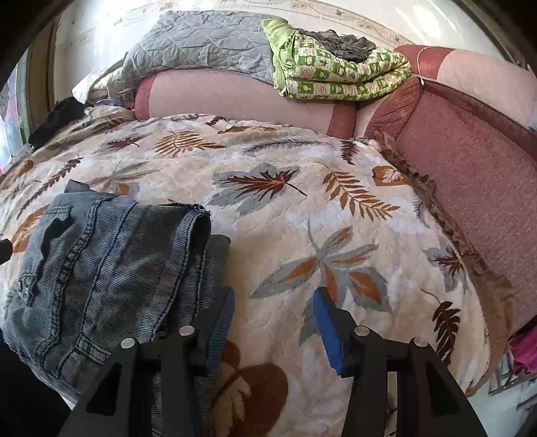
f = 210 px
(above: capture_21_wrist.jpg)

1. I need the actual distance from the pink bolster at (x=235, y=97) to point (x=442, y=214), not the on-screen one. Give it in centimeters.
66.7 cm
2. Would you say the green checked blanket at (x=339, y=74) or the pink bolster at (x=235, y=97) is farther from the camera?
The pink bolster
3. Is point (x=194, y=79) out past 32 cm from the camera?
Yes
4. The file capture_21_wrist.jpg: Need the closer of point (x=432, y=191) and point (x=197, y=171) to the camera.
Point (x=197, y=171)
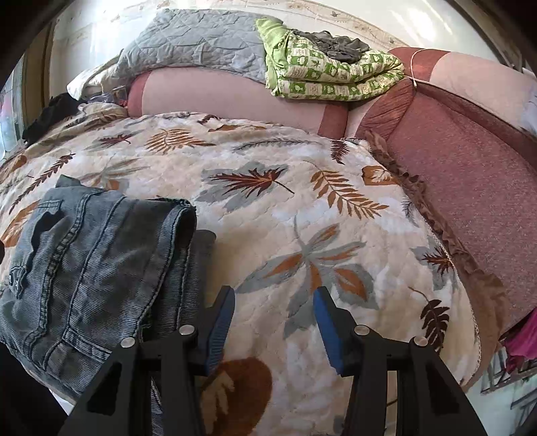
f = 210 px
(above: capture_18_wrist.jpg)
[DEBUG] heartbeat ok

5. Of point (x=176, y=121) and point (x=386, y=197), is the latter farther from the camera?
No
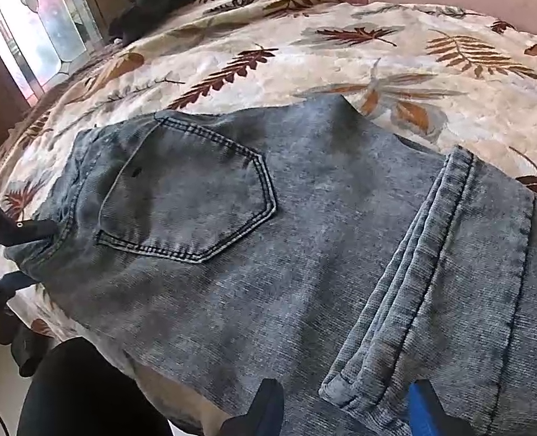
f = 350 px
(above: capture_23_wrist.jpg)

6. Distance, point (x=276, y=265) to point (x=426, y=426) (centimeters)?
13.8 cm
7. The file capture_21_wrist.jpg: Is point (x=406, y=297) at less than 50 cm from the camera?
Yes
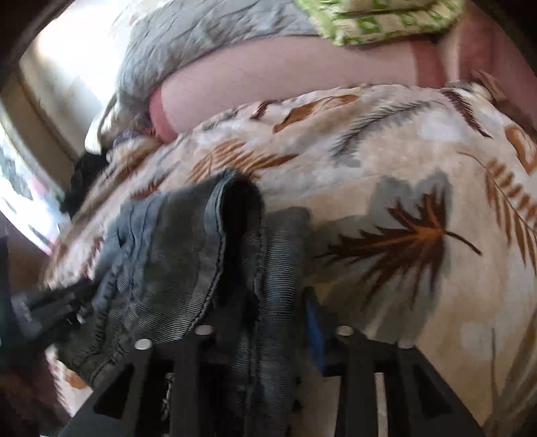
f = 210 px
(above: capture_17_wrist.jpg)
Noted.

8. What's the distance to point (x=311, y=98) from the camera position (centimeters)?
31.9 cm
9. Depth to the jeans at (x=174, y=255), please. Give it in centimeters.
12.0 cm
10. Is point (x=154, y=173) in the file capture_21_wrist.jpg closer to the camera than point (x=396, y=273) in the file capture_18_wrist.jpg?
No
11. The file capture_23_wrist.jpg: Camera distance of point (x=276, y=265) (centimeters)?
20.6 cm
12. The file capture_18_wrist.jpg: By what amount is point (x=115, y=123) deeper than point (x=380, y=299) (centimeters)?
23.9 cm
